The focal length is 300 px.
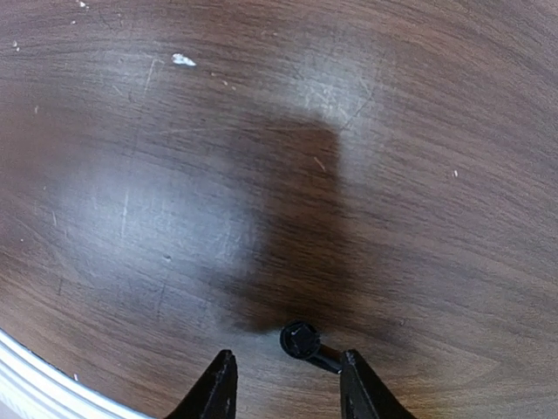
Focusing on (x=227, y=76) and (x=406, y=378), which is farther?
(x=406, y=378)

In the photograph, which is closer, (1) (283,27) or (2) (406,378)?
(1) (283,27)

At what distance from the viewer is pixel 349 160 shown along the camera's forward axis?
9.2cm

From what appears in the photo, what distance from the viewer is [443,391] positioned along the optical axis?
0.112 m

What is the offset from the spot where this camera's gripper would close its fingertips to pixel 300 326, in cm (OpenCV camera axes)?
(0.5, -1.1, 1.1)

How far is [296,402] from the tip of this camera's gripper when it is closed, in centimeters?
4.3

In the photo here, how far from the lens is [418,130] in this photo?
88 millimetres

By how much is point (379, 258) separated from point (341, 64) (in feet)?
0.218

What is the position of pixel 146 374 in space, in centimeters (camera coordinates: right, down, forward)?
(-6.7, 8.2, 11.9)

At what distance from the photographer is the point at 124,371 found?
0.121 metres

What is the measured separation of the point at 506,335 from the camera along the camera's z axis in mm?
103

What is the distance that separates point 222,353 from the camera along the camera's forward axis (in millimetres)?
86

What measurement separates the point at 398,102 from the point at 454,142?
0.080 ft

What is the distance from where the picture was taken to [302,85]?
0.289 ft

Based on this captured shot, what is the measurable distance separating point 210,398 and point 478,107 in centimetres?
12.3

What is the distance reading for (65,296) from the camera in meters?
0.113

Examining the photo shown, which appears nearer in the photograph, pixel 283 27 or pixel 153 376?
pixel 283 27

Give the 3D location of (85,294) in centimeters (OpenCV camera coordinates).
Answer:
(-9.1, 4.0, 11.2)

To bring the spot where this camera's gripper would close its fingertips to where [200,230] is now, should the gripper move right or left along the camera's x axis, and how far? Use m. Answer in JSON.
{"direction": "left", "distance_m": 0.030}

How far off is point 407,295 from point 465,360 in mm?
54

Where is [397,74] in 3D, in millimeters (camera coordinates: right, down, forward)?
(37, -43, 85)

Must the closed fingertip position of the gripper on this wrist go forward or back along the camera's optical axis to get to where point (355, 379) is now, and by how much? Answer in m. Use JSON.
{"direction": "back", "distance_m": 0.020}

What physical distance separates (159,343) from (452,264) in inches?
4.93

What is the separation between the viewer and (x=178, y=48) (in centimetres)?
8.7

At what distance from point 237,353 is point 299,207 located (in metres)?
0.066
